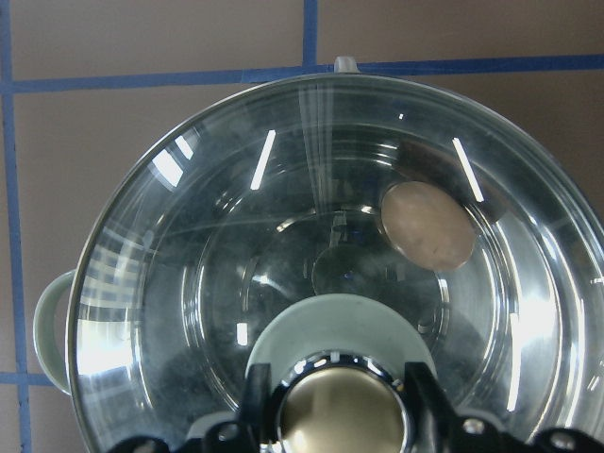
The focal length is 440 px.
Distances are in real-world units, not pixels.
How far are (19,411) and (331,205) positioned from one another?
321mm

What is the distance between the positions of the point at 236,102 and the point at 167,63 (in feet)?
0.550

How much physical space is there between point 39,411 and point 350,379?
1.127 feet

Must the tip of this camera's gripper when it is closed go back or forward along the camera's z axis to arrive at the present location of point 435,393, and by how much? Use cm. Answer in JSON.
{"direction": "back", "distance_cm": 2.9}

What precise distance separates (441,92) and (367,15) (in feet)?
0.551

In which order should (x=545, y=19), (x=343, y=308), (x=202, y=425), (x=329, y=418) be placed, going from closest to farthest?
(x=329, y=418), (x=343, y=308), (x=202, y=425), (x=545, y=19)

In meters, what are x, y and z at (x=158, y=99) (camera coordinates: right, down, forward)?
(-0.114, -0.095, 0.332)

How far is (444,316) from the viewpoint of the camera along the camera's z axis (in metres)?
0.274

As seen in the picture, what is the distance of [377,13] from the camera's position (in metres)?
0.310

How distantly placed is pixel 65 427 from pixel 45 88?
10.90 inches

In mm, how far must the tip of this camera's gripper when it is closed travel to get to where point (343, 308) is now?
29

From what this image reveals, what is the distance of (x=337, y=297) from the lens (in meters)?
0.168

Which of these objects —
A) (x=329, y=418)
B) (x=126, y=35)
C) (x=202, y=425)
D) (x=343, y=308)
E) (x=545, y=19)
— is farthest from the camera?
(x=126, y=35)

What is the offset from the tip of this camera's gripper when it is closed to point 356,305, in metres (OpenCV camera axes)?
(0.007, -0.029, 0.005)

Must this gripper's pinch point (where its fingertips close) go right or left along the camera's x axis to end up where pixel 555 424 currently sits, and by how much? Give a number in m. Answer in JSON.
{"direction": "right", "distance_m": 0.099}

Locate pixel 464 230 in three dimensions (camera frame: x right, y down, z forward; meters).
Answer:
(0.088, 0.004, 0.244)

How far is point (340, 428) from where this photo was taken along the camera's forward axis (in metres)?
0.133

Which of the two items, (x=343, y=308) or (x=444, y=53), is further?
(x=444, y=53)

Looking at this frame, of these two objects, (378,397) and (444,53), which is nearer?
(378,397)

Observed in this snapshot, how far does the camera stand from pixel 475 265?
0.254 metres

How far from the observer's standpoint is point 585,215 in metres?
0.174

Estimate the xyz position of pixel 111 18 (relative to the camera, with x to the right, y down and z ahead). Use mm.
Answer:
(-150, -157, 332)

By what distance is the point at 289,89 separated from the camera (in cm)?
19.6

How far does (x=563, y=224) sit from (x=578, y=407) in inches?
3.14

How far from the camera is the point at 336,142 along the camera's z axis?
0.228 metres

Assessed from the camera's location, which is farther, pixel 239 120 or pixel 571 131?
pixel 571 131

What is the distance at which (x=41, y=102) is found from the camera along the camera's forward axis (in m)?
0.343
